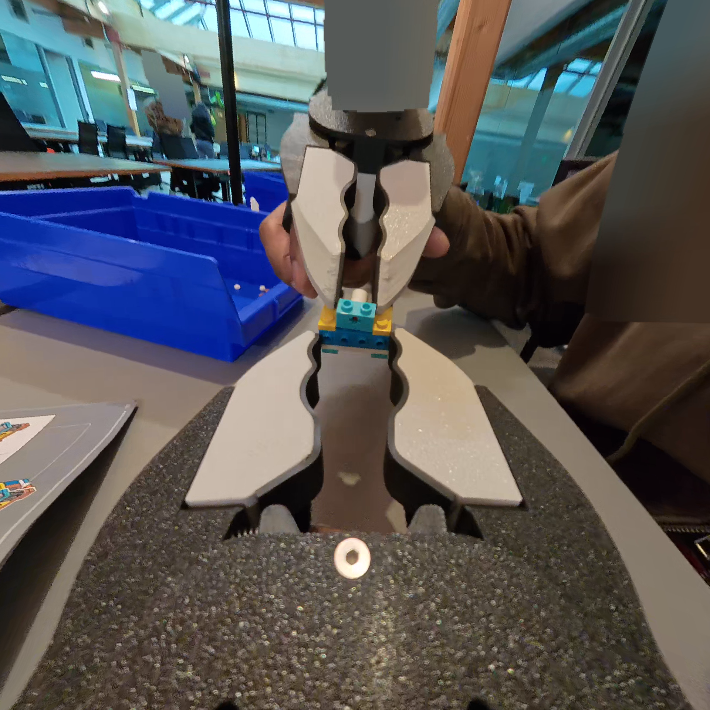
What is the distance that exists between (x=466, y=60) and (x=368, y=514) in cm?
182.9

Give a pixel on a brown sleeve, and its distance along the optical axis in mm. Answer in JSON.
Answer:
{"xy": [519, 249], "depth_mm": 327}

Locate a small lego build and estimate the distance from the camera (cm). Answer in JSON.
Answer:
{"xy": [355, 340], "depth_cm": 13.4}

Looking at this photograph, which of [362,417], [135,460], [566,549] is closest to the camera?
[566,549]

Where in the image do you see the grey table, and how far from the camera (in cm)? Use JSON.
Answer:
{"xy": [115, 368], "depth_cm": 25.8}

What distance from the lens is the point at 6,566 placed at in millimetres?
136

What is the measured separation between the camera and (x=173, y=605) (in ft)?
0.146

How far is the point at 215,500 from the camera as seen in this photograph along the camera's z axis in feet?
0.205

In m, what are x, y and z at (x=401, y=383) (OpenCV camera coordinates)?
(0.015, 0.009, 0.096)

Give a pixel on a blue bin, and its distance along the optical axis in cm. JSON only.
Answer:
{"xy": [154, 269], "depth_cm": 23.8}

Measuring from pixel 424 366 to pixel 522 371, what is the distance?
0.293m

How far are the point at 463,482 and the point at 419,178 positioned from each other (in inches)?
5.85

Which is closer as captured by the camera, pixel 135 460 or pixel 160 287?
pixel 135 460

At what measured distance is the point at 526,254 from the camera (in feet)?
1.094

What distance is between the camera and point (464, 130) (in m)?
1.428

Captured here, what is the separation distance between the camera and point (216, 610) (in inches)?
1.73

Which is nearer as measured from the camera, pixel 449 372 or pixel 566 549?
pixel 566 549

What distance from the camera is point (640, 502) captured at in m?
0.222

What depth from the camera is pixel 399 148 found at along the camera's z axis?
163 mm

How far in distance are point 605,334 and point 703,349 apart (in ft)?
0.239

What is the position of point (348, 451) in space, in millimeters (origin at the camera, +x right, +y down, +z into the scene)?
(-5, 70, 216)
